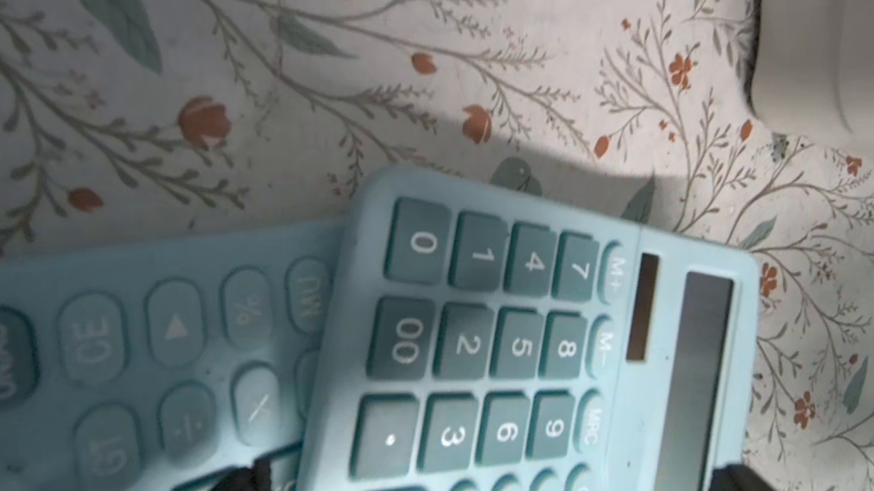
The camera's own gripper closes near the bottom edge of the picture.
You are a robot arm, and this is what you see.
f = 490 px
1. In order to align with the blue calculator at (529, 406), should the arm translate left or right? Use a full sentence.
For alignment with the blue calculator at (529, 406), the direction of travel is right.
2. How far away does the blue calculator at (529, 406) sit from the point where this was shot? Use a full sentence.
From where the picture was taken, the blue calculator at (529, 406) is about 13.1cm away.
